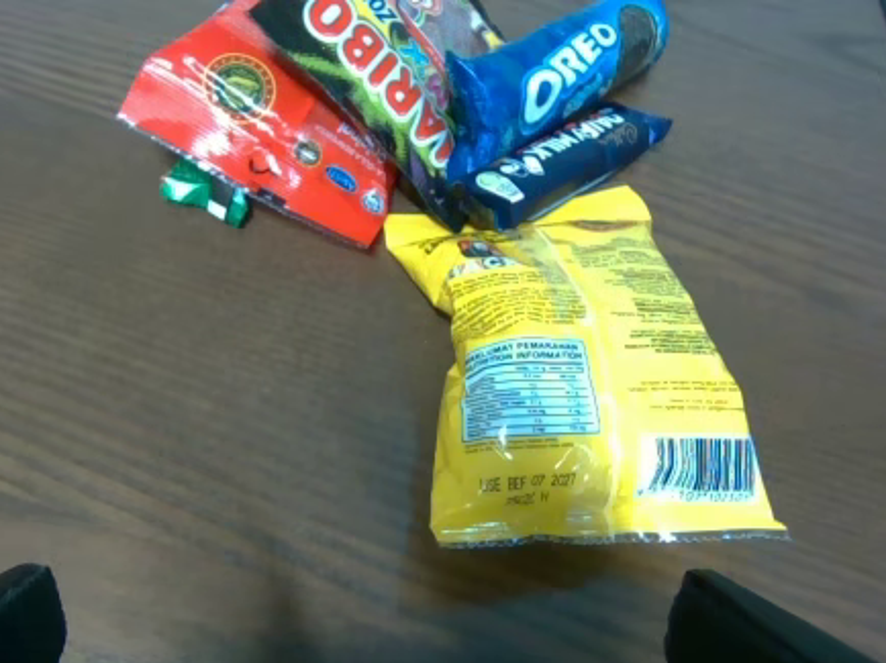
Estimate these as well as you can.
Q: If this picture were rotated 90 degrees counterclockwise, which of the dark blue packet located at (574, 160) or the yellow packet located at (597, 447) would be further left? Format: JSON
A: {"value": "the dark blue packet"}
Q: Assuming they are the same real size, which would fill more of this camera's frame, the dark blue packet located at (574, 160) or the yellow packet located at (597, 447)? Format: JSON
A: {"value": "the yellow packet"}
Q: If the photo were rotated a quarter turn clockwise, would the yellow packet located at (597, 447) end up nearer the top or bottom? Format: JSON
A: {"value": "bottom"}
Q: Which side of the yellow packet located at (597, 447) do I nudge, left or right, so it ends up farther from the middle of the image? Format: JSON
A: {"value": "left"}
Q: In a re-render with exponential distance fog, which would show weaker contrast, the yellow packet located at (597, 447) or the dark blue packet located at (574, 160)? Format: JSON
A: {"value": "the dark blue packet"}
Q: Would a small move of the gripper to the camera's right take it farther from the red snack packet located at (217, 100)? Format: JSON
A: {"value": "yes"}
